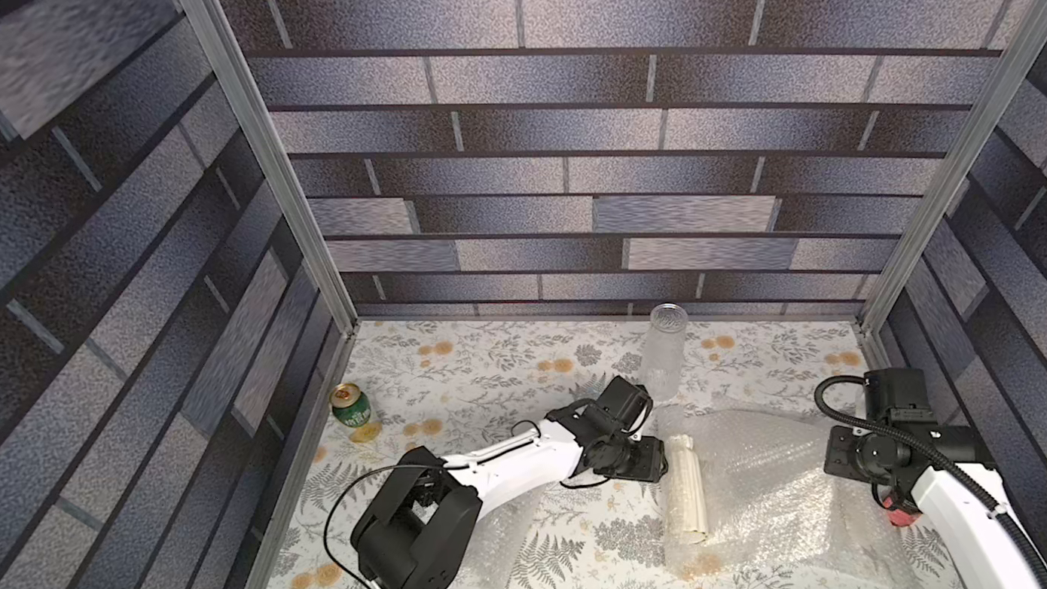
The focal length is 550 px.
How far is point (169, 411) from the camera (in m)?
0.731
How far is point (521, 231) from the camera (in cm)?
110.5
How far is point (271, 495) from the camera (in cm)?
98.6
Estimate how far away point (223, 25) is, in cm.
80.2
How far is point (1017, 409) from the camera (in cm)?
84.6
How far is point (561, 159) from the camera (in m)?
0.988
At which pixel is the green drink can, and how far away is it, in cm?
(351, 406), 95.4 cm
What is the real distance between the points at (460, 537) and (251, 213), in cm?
74.8
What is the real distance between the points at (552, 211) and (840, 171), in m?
0.540
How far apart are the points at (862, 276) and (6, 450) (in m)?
1.376
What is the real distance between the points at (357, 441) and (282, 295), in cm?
30.6
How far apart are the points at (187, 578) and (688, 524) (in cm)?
73.3
